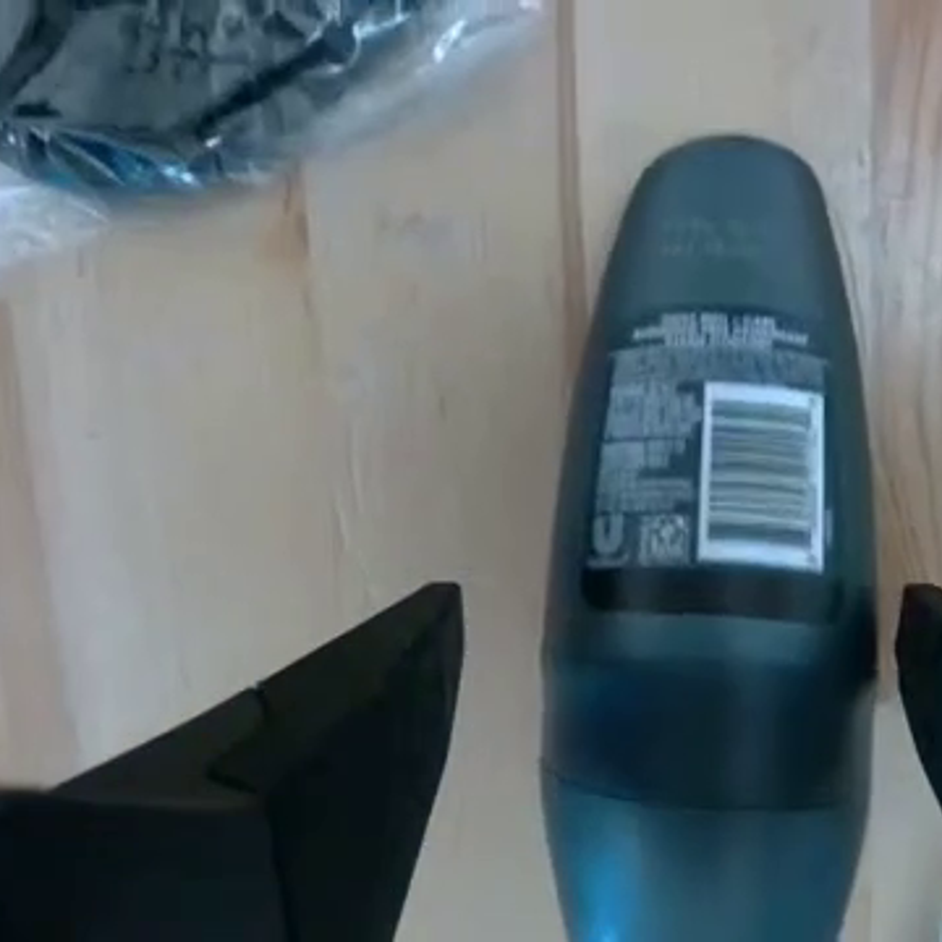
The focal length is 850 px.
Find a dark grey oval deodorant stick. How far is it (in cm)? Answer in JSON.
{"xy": [713, 637], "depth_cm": 9.9}
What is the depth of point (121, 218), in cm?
13.3
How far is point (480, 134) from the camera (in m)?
0.129
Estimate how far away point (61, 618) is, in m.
0.144
